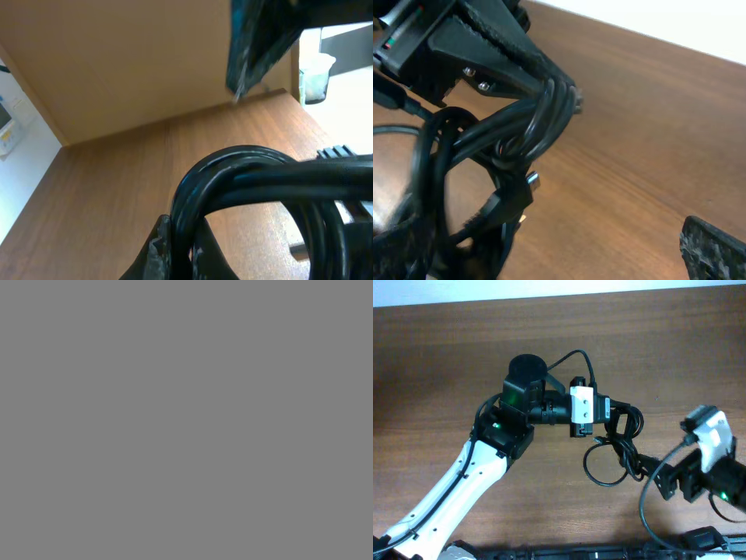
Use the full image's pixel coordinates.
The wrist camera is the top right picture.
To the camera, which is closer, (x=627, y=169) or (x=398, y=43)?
(x=398, y=43)

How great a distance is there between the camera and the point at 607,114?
0.538 meters

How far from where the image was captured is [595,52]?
65.1cm

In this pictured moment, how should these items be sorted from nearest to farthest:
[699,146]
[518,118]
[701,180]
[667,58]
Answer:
[518,118] < [701,180] < [699,146] < [667,58]

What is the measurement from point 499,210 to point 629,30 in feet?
2.196

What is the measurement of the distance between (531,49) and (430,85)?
0.246 feet

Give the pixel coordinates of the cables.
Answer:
[492, 133]

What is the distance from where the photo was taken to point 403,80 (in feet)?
0.468

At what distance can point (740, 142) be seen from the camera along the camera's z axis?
47.1cm

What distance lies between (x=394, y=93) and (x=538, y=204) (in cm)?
34.0

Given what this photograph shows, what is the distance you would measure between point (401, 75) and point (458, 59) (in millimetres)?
32

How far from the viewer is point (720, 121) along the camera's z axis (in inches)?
19.73

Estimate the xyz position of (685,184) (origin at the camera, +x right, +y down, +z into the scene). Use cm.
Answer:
(22.0, 7.8, 43.8)

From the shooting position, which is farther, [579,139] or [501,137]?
[579,139]

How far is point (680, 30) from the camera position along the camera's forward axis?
607 millimetres

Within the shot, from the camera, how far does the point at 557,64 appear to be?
0.641 meters

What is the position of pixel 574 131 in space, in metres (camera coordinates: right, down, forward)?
(0.030, -0.018, 0.524)

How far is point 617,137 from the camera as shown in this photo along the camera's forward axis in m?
0.504
